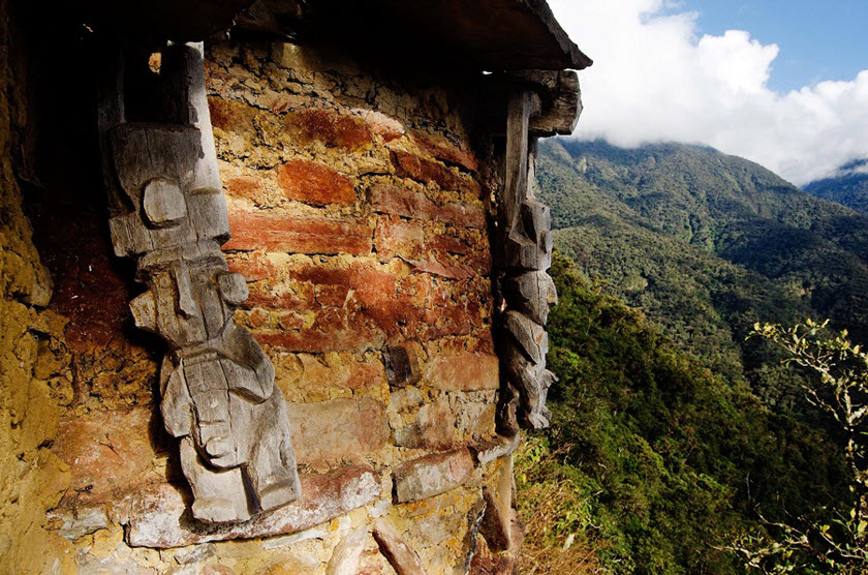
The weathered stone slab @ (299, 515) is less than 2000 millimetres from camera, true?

yes

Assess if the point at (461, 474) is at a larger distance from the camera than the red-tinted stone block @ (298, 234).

yes

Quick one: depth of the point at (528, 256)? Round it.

Depth: 150 centimetres.

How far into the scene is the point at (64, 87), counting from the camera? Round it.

98 centimetres or so.

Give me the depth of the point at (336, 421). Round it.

Estimated at 119 centimetres.

